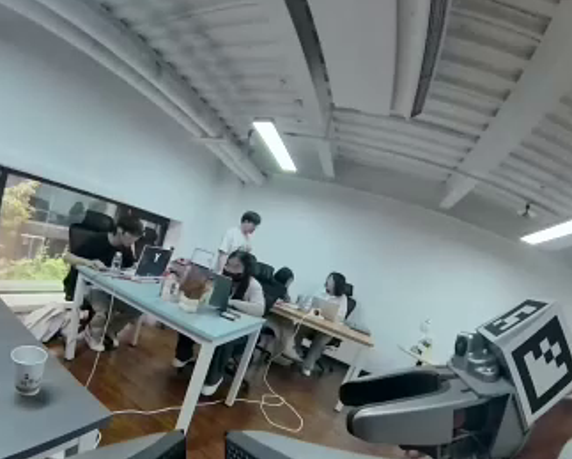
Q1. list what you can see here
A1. People, tables, laptops, office chairs, a paper cup, white cables, a window, ceiling lights and a gripper with a black-and-white marker.

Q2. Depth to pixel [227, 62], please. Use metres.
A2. 2.60

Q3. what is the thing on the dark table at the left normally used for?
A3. holding drinks

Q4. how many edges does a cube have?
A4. A cube has 12 edges.

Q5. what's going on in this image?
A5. Several people are working around tables in an office with white walls and a wooden floor, with a robot gripper at the lower right.

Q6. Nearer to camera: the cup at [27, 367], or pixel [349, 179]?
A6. cup at [27, 367]

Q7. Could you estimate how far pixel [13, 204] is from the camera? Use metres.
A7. 1.65

